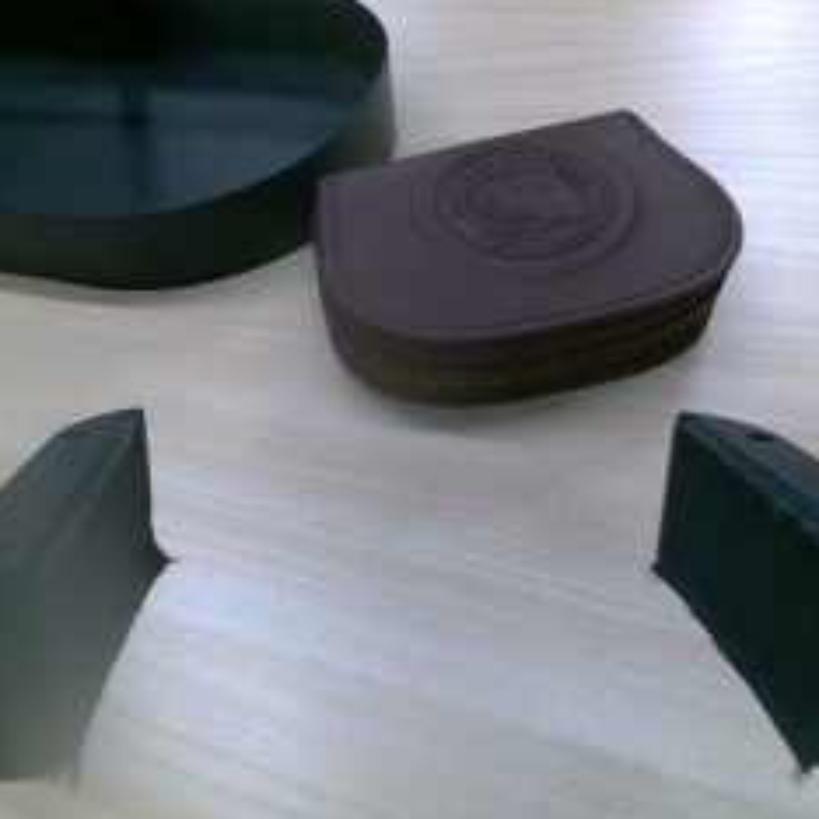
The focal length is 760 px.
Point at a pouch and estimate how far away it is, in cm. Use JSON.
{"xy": [526, 253], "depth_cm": 19.1}
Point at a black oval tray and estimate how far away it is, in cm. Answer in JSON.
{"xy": [96, 138], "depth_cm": 30.8}
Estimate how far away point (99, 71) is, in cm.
34.6
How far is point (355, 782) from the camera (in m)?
0.145
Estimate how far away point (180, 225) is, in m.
0.226
